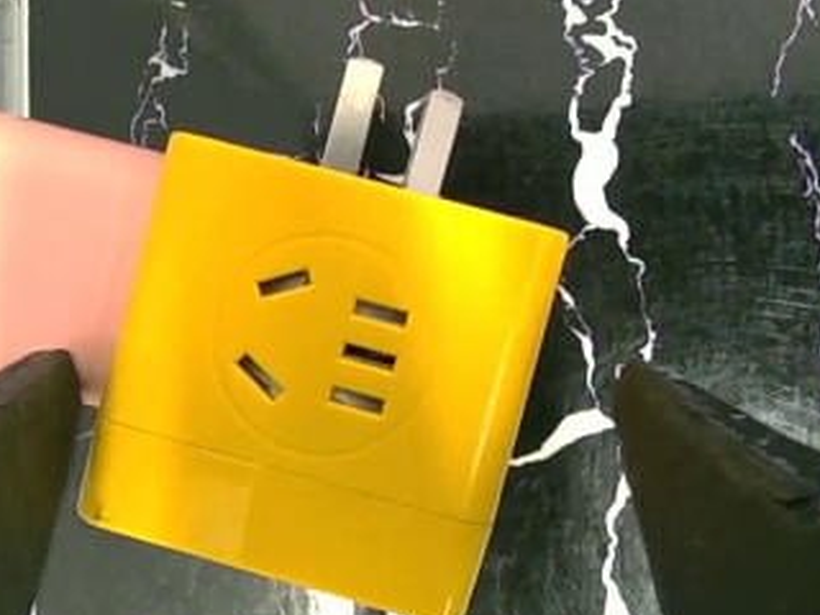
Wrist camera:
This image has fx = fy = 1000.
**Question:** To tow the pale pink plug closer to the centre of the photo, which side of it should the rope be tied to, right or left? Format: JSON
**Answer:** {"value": "right"}

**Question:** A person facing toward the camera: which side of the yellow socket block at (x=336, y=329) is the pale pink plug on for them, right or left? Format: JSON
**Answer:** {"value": "right"}

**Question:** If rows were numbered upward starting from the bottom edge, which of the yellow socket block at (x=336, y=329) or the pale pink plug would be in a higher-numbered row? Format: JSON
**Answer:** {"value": "the pale pink plug"}

